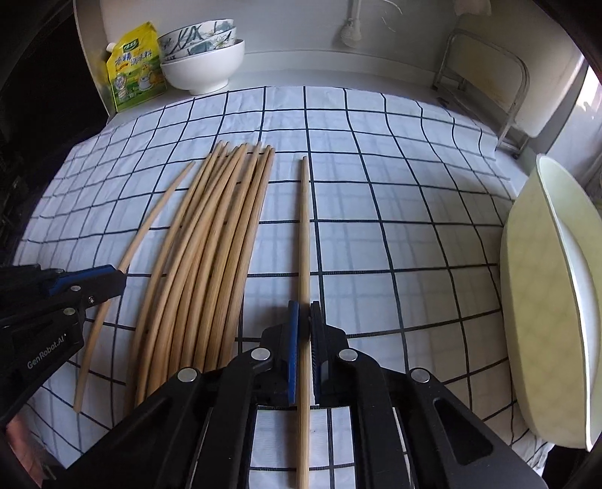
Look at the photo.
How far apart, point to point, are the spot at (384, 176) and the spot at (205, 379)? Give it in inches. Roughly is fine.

7 in

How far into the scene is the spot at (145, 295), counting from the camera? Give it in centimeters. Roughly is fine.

12 cm

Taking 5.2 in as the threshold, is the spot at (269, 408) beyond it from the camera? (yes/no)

no

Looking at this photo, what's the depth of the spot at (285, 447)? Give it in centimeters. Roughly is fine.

9 cm

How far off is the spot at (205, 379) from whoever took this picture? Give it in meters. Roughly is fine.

0.07 m

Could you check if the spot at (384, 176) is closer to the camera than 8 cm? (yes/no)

no

